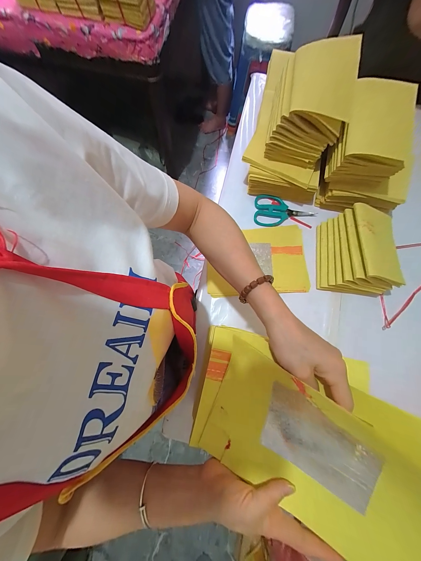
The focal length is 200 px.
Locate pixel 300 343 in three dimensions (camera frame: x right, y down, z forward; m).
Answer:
(0.093, 0.065, 0.208)

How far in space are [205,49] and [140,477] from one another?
1.87 meters

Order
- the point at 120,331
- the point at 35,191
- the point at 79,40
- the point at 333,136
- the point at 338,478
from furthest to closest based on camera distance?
1. the point at 79,40
2. the point at 333,136
3. the point at 338,478
4. the point at 120,331
5. the point at 35,191

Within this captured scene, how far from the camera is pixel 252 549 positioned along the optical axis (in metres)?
0.97

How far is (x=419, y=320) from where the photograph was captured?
499mm

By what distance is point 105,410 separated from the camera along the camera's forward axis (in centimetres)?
15.5

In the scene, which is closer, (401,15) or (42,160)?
(42,160)

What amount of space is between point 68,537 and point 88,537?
0.072ft

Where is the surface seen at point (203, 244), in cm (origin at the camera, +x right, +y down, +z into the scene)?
(-0.9, -5.1, 28.2)

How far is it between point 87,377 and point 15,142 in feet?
0.53

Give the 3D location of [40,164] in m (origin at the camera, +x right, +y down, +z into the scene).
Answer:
(-0.111, -0.076, 0.131)

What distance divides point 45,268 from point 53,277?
1.1 cm

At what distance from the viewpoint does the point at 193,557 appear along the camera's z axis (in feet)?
3.50

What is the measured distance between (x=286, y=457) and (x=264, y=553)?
125.7cm

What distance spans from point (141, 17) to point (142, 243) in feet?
3.47

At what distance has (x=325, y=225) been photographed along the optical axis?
18.99 inches

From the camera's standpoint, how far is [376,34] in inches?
20.79

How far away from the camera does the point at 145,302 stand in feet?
0.58

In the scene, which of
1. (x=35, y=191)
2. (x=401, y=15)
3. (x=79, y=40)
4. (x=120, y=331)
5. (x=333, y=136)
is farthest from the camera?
(x=79, y=40)

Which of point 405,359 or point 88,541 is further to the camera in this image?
point 405,359

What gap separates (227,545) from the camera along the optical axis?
3.495 ft

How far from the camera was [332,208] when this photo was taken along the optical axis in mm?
506

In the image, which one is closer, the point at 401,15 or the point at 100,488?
the point at 100,488
